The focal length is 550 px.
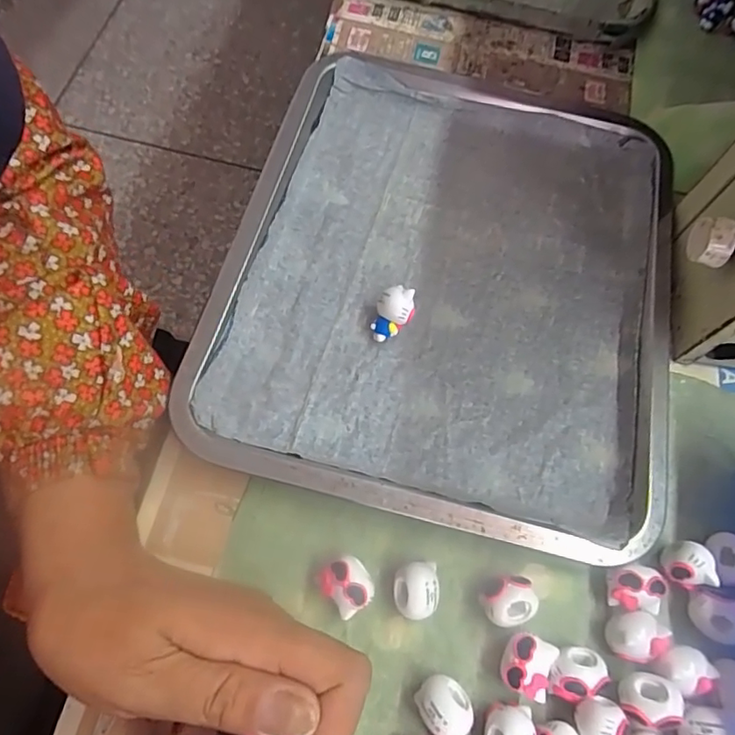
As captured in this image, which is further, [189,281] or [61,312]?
[189,281]

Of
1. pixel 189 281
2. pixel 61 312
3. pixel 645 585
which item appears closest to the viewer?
pixel 61 312

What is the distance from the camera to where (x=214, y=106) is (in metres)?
1.367

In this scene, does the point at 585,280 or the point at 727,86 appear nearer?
the point at 585,280

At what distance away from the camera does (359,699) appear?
7.87 inches

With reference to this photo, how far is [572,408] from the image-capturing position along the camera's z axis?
317 millimetres

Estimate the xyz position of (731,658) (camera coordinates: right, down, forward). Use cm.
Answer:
(17.4, 13.9, 26.4)

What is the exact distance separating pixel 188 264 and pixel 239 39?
710mm

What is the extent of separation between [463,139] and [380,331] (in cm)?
17.5

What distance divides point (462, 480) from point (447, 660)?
0.286 feet

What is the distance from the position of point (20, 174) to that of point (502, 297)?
0.872 ft

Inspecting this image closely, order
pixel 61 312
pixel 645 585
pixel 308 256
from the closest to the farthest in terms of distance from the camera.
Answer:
pixel 61 312 < pixel 645 585 < pixel 308 256

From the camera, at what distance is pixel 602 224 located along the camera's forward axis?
374 mm

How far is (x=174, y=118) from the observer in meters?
1.344

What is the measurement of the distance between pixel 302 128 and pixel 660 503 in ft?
1.020

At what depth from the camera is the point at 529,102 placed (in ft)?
1.281

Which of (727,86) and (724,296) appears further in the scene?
(727,86)

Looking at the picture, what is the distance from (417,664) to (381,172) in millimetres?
299

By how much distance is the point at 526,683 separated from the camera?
0.248m

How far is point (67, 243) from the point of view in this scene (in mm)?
267

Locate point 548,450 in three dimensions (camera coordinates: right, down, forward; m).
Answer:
(0.101, 0.046, 0.308)

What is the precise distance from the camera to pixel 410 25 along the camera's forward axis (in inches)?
17.37

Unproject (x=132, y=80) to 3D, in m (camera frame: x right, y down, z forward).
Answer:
(-0.584, -0.715, 1.376)
